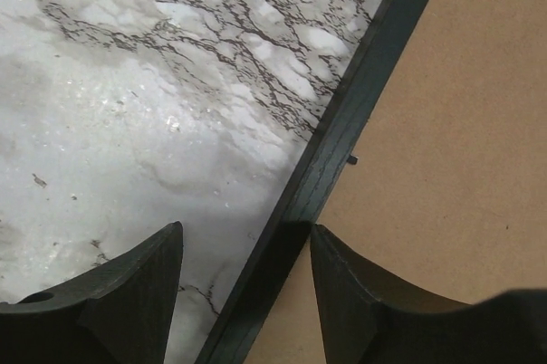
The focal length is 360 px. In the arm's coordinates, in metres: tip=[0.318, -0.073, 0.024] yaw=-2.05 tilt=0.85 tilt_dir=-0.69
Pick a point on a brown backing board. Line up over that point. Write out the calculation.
Brown backing board: at (443, 200)
Spot straight below the gripper: (241, 227)
Gap right in the image ≈ 0.100 m
Gap up in the image ≈ 0.011 m
Image right, in the arm's axes = (cos(yaw), sin(yaw)) = (cos(-2.05), sin(-2.05)) = (-0.461, -0.887)
Image up, in the arm's axes = (-sin(yaw), cos(yaw)) = (0.887, -0.461)
Move = gap right × image right + gap up × image up = 0.100 × (-0.461, -0.887) + 0.011 × (0.887, -0.461) = (-0.036, -0.094) m
New position = tip + move = (0.318, -0.073) + (-0.036, -0.094) = (0.282, -0.167) m
Length of the move = √((-0.036)² + (-0.094)²) = 0.101 m
Lined up already (within 0.02 m)? 0.101 ≥ 0.02, so no
